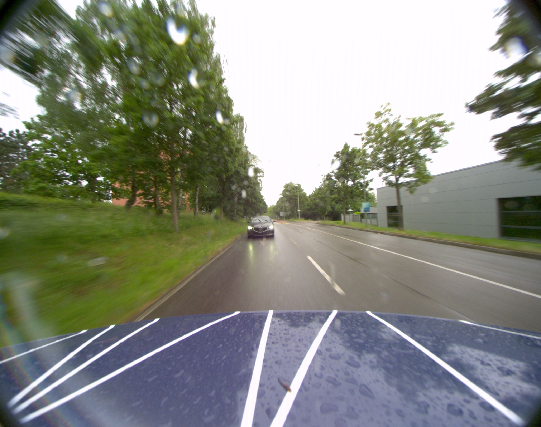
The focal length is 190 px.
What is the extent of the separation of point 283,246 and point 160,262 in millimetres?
5491

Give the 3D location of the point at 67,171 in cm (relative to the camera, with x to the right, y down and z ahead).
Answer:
(-2494, -535, 2326)

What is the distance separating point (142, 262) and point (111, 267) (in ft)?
2.78

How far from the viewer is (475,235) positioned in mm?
15323

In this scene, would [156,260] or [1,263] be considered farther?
[156,260]

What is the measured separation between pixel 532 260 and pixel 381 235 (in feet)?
24.5

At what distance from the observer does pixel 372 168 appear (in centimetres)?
1478

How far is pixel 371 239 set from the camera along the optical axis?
451 inches

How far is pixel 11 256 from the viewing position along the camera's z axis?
14.6 ft

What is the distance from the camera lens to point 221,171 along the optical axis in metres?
12.0

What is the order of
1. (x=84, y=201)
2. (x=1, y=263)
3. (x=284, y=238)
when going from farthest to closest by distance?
(x=84, y=201) > (x=284, y=238) > (x=1, y=263)

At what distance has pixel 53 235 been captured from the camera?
5.43m

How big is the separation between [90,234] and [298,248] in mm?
7960

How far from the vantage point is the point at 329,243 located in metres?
10.3

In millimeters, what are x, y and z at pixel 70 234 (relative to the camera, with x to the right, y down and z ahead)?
(-6135, 565, 5790)

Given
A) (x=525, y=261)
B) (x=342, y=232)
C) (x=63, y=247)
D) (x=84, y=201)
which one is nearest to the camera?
(x=63, y=247)

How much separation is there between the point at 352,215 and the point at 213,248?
115 feet

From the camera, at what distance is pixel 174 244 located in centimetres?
947

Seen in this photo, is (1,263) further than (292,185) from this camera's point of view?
No

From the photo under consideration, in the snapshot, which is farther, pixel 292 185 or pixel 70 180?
pixel 292 185

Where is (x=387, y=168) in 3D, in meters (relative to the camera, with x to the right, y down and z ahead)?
(8.07, -3.30, 13.22)

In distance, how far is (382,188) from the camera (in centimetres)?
2646

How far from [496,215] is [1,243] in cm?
2443
